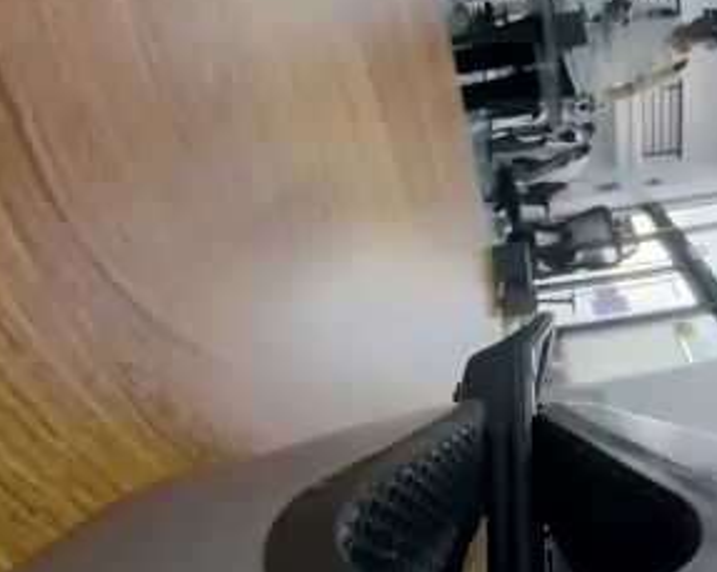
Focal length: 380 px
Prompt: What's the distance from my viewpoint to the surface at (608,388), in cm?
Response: around 269.3 centimeters

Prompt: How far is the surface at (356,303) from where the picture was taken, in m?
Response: around 0.227 meters

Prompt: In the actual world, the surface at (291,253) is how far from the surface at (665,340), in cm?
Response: around 430.3 centimeters

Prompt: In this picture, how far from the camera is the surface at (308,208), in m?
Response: around 0.191 meters

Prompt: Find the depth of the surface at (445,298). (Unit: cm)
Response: around 41.5 centimeters

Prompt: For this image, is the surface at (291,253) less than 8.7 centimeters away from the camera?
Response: no

